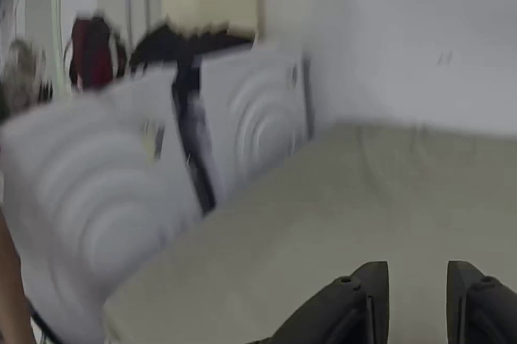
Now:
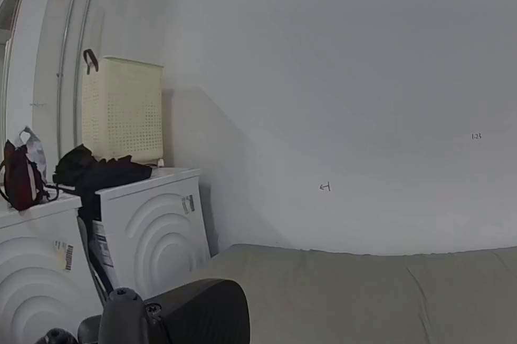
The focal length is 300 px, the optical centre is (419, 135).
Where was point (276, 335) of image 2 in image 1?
[416, 206]
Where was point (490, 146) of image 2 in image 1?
out of view
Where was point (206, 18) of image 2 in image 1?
out of view
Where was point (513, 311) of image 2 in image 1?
out of view
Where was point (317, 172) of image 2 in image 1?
[433, 46]
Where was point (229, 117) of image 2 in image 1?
out of view
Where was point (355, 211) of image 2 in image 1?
[471, 89]
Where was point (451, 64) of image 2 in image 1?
out of view
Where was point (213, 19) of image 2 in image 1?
out of view
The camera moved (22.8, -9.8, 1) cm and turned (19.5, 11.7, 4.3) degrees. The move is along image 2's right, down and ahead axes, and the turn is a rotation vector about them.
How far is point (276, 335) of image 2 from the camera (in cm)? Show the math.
Same point in image 1: (416, 206)
Lens distortion: too large to triangulate
Depth by eye ≈ 56.9 cm
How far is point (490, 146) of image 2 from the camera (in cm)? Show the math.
Same point in image 1: out of view, so can't triangulate
Depth by eye ≈ 121.5 cm
